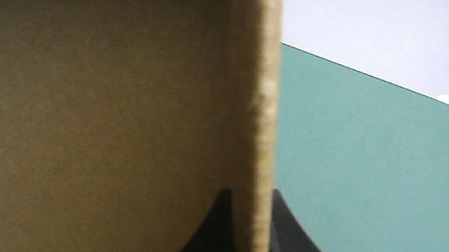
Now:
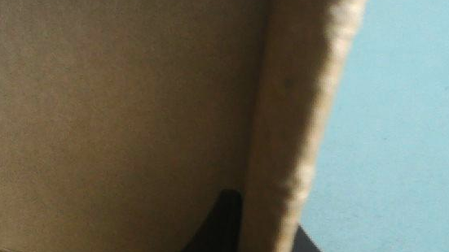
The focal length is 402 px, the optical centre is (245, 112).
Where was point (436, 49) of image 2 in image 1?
[286, 106]
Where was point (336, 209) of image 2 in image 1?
hidden
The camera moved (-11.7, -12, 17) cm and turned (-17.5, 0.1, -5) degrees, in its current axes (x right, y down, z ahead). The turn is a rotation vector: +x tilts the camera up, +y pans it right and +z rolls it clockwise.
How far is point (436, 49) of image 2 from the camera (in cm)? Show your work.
In image 1: (286, 106)
Lens distortion: small
With the camera's turn undone = (286, 106) rotated by (17.5, -0.1, 5) degrees = (293, -17)
Parallax in x = 293 - 436 = -143 px
Pixels from centre = 293 - 245 = 48 px
Depth = (focal length × move right - pixels from centre × move ahead) / parallax = (402 × (-11.7) - 48 × 17) / (-143) = (-4703.4 - 816) / (-143) = -5519.4 / (-143) = 38.6 cm
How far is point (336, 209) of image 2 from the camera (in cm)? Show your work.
In image 1: hidden, so can't triangulate
Estimated depth ≈ 34.0 cm
